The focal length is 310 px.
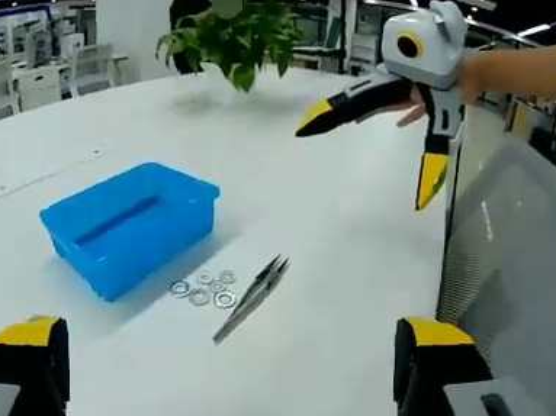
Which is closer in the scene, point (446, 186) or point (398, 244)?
point (398, 244)

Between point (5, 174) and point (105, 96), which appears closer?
point (5, 174)

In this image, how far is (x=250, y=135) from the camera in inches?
25.10

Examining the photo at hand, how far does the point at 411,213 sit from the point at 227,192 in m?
0.28

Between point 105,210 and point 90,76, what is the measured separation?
111.06 inches

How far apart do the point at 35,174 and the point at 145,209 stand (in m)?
0.25

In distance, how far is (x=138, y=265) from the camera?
0.26 meters

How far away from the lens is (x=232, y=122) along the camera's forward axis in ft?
2.34

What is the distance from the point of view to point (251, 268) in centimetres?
30.5

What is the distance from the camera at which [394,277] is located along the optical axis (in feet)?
1.02

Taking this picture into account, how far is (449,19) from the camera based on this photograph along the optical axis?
209 millimetres

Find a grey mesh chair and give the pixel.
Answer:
[514, 257]

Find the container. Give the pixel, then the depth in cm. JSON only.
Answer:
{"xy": [129, 225], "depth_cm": 33.2}

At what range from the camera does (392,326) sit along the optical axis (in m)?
0.26

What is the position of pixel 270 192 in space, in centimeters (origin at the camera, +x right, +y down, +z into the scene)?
(-1.0, -2.3, 44.4)

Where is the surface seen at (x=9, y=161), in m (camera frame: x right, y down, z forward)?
(-0.529, -0.083, 0.430)

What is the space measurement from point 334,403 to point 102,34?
414.9 centimetres

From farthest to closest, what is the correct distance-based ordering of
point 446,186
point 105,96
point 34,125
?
point 105,96, point 34,125, point 446,186

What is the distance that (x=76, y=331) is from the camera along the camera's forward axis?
20.2cm
